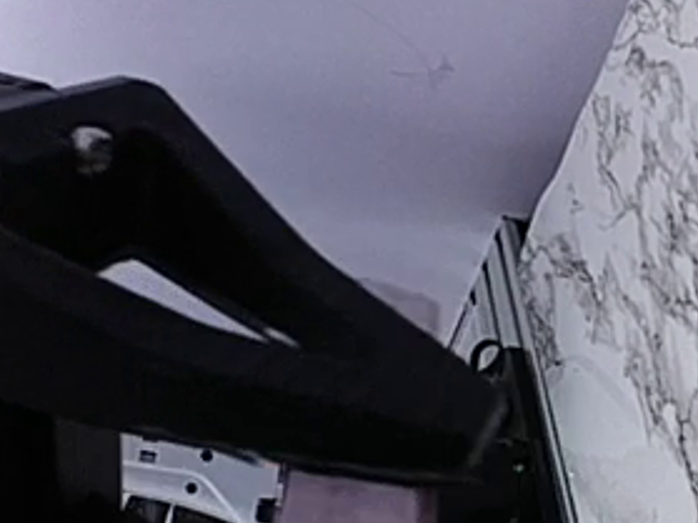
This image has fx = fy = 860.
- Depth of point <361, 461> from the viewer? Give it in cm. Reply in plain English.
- In camera coordinates, point <361, 461> has a depth of 8.4 centimeters.
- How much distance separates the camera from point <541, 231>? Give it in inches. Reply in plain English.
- The estimated depth of point <541, 231> from the camera is 21.2 inches.
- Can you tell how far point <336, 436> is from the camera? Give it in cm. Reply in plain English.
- Point <336, 436> lies at roughly 8.4 centimeters from the camera.
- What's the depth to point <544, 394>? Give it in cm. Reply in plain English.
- Along the camera's viewing axis, point <544, 394> is 48.5 centimeters out.
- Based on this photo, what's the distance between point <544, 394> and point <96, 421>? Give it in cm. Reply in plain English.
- Point <544, 394> and point <96, 421> are 42.7 centimeters apart.
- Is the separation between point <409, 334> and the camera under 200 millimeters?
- Yes
